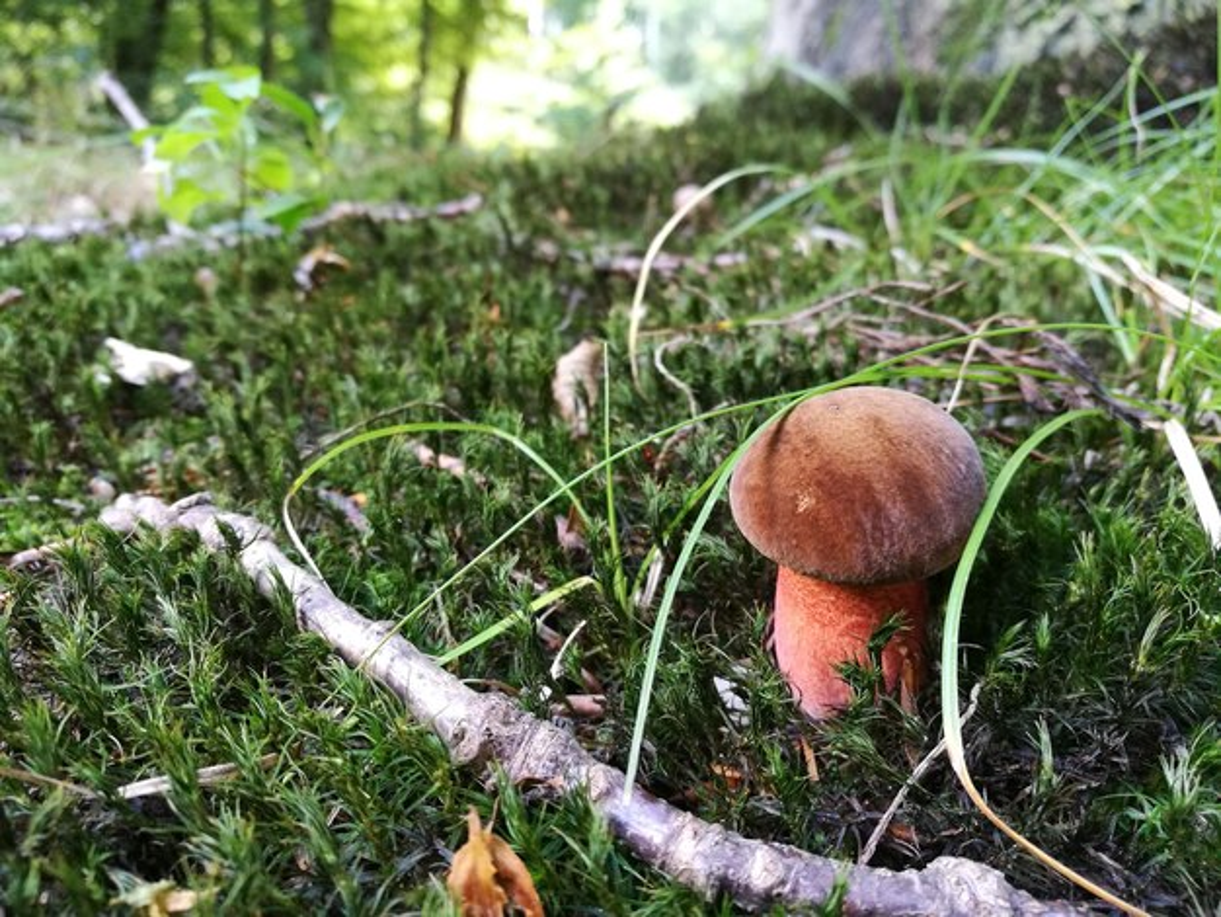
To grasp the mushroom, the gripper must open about 0.068 m.
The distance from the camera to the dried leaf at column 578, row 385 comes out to 0.438 m.
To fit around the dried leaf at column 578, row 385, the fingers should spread 0.019 m.
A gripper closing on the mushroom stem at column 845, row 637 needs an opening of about 0.037 m.
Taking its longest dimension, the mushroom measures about 0.097 m.
